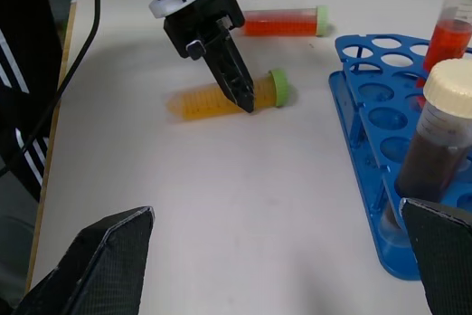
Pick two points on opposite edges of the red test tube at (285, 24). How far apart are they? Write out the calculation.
Real size ≈ 3.0 cm
Edges: (285, 10), (286, 35)
Apparent size = √((286 - 285)² + (35 - 10)²) = 25 px
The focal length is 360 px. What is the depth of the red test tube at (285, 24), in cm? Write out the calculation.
Depth = focal length · real size / apparent size = 360 · 3.0 / 25 = 43.2 cm
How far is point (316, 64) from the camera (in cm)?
39.9
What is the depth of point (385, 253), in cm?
22.8
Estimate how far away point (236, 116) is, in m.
0.338
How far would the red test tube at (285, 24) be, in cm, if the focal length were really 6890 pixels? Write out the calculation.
Depth = focal length · real size / apparent size = 6890 · 3.0 / 25 = 826.8 cm
